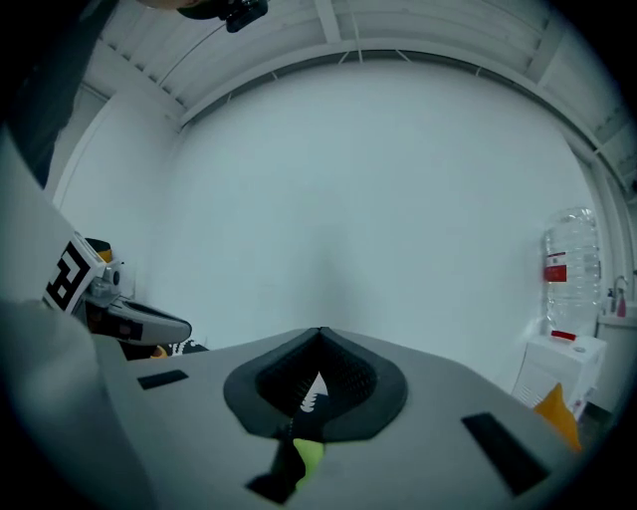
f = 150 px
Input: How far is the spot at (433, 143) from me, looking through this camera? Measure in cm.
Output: roughly 43.9 cm
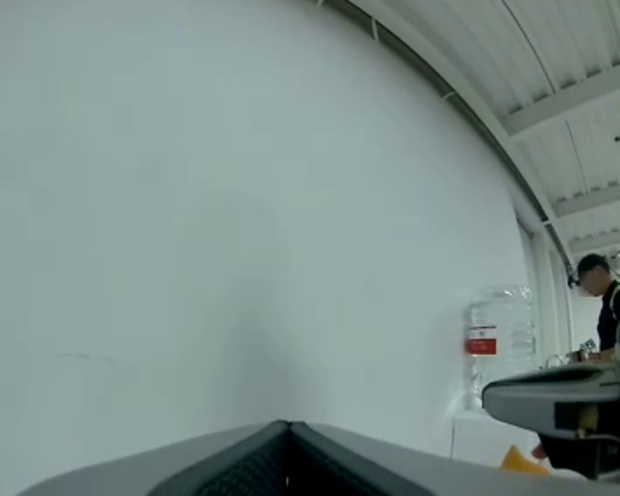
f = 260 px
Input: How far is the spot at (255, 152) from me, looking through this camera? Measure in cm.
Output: roughly 61.8 cm
